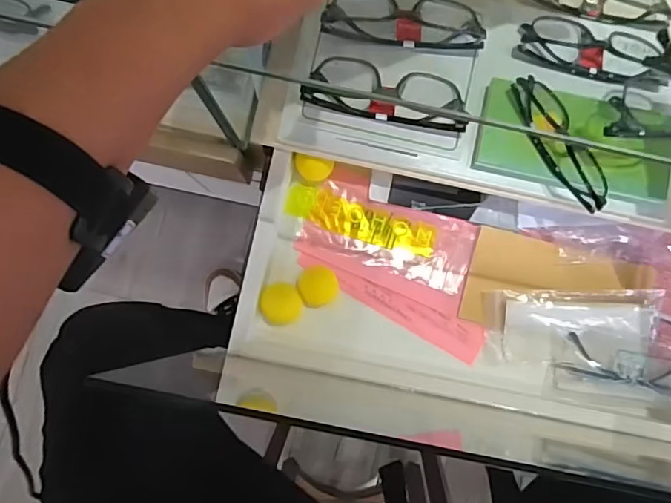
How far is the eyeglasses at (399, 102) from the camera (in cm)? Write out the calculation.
Endpoints: (300, 87), (466, 122)
Real span ≈ 15.8 cm
Apparent span = √((466 − 300)² + (122 − 87)²) = 170 px
Focal length ≈ 530 px
Distance = focal length × real span / apparent span = 530 × 15.8 / 170 = 49.3 cm
